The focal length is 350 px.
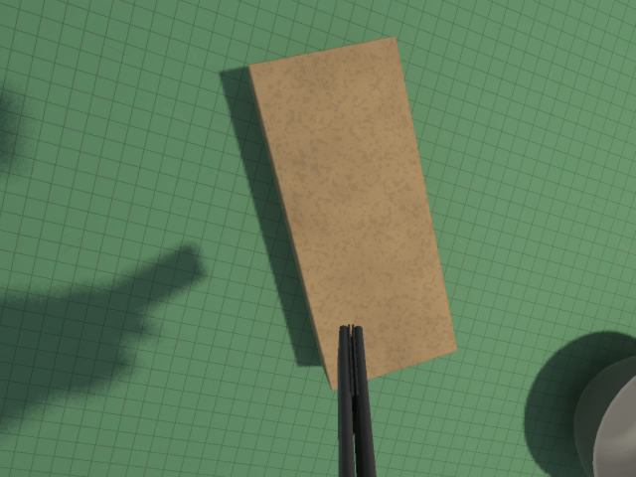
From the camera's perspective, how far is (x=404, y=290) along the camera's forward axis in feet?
0.81

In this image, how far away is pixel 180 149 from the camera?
0.25 metres

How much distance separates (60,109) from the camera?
0.24 m

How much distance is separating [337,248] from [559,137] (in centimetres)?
21.9

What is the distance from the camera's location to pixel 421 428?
0.31 meters

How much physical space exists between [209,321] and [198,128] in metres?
0.14

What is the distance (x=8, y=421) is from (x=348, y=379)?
0.28 meters

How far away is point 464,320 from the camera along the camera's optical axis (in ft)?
0.99

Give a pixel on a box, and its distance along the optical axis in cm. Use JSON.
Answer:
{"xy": [355, 202], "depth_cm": 23.5}

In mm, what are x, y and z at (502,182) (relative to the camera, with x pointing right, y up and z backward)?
(152, 46, -293)

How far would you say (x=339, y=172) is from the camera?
0.758 feet

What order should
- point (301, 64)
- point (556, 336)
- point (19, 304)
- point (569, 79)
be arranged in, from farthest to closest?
point (556, 336) → point (569, 79) → point (19, 304) → point (301, 64)

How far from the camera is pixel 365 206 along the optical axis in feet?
0.78

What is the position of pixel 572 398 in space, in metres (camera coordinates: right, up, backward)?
(0.236, -0.148, -0.328)

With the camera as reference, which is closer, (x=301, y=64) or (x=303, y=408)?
(x=301, y=64)

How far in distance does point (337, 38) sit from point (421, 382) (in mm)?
282

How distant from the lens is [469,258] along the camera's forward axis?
29.6 cm
